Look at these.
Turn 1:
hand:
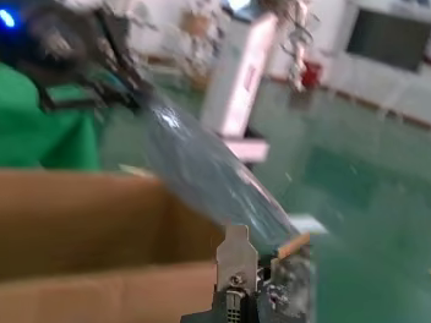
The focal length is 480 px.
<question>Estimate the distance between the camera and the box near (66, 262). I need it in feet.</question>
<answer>2.3 feet</answer>
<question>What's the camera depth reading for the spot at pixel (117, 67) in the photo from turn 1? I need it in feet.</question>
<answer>1.5 feet</answer>
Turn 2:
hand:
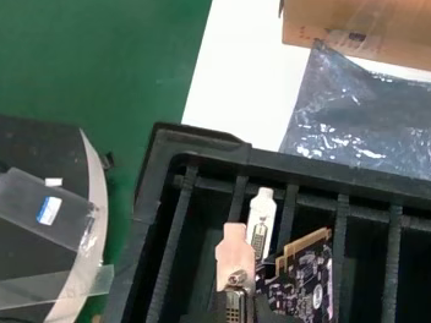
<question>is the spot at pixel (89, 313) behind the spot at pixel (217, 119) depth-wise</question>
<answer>yes</answer>
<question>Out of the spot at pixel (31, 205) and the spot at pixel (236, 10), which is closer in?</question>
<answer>the spot at pixel (236, 10)</answer>
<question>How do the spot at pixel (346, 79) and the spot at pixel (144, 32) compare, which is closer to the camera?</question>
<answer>the spot at pixel (346, 79)</answer>
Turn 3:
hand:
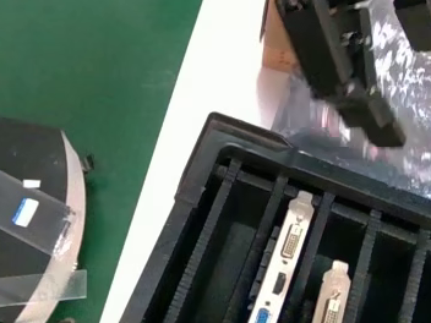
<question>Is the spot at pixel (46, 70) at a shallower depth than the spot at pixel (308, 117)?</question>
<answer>no</answer>
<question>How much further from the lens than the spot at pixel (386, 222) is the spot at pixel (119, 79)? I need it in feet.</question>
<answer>3.4 feet</answer>
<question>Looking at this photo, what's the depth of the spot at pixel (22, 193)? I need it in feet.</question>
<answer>3.2 feet</answer>
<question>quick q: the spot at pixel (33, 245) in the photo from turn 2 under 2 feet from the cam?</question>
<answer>no</answer>
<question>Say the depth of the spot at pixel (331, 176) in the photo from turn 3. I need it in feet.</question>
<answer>1.2 feet</answer>
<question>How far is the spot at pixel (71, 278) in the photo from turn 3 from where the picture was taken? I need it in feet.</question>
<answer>3.0 feet</answer>
